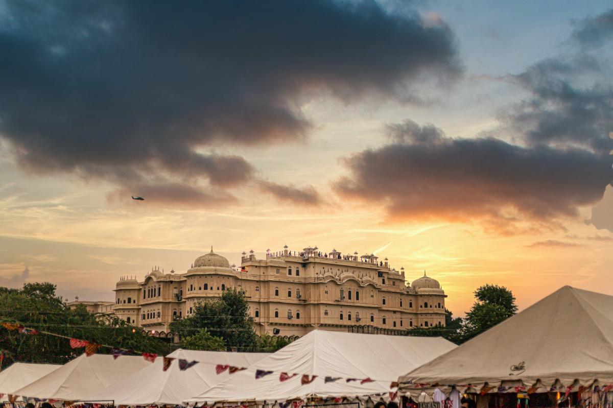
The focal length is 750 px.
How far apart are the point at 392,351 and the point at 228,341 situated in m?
52.4

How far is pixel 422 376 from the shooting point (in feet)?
54.9

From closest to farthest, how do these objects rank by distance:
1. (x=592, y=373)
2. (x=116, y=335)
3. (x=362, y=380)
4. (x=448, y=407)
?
1. (x=592, y=373)
2. (x=448, y=407)
3. (x=362, y=380)
4. (x=116, y=335)

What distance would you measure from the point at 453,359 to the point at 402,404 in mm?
4559

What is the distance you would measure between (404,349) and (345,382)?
523 centimetres

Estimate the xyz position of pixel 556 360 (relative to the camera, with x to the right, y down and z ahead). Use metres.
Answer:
(5.11, 3.20, 15.23)

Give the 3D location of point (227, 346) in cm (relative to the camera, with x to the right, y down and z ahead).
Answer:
(-797, 1439, 7531)

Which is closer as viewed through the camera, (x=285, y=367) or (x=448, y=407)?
(x=448, y=407)

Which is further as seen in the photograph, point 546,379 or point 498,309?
point 498,309

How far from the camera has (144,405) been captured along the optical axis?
83.3 feet

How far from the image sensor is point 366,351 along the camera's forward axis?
25.3 meters

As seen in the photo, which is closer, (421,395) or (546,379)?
(546,379)

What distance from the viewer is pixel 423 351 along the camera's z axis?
2767 centimetres

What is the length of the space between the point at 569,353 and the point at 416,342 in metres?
13.1

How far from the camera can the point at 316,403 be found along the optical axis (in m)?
21.5

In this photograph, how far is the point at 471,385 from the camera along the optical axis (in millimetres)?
15695

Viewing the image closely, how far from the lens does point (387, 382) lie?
2312 centimetres

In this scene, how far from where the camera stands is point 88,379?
97.4ft

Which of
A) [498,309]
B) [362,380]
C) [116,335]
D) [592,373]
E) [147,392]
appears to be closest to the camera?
[592,373]

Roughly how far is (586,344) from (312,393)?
817 cm

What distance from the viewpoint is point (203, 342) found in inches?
2482

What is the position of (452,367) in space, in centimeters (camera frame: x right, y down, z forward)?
(327, 367, 1667)

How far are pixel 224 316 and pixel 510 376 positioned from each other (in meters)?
64.2
